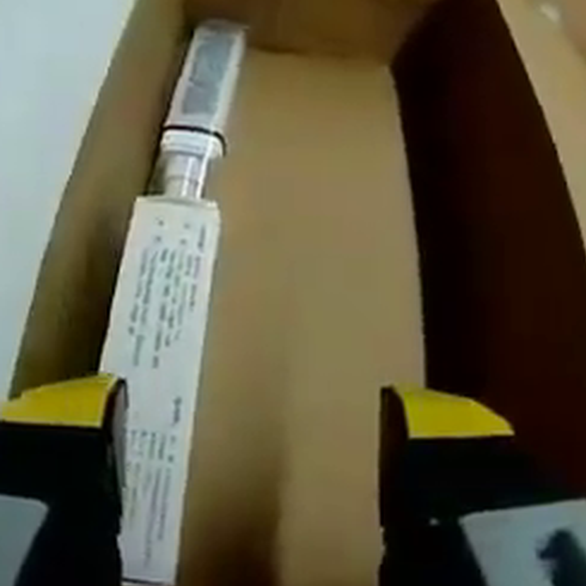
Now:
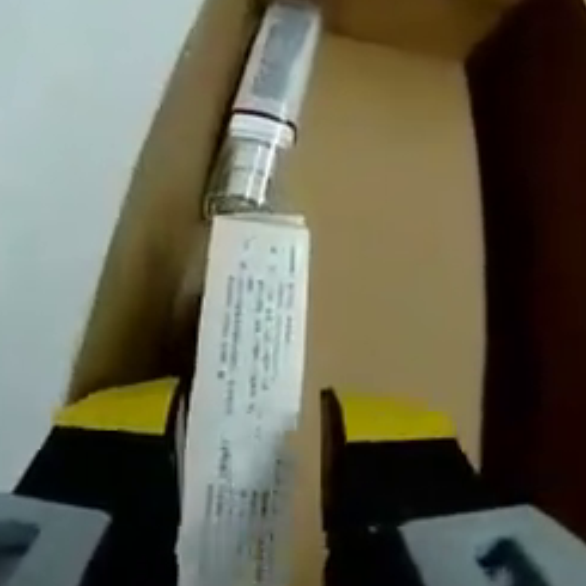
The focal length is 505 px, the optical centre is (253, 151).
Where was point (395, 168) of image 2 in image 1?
[325, 169]
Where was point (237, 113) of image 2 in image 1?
[169, 130]
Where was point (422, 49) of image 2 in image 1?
[347, 54]
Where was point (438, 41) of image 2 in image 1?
[363, 46]
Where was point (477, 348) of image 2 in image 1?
[416, 329]
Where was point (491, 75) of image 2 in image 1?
[416, 72]
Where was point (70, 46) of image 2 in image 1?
[19, 82]
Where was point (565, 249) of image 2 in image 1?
[489, 226]
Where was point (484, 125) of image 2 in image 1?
[411, 121]
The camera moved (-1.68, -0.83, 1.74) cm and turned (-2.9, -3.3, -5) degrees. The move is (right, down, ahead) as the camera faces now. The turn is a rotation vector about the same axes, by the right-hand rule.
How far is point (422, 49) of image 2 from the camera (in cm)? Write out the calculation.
Match in image 1: (347, 54)
Lens distortion: too large to triangulate
Estimated depth ~ 27.1 cm
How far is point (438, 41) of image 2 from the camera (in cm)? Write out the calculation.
Match in image 1: (363, 46)
Lens distortion: too large to triangulate
Estimated depth ~ 26.5 cm
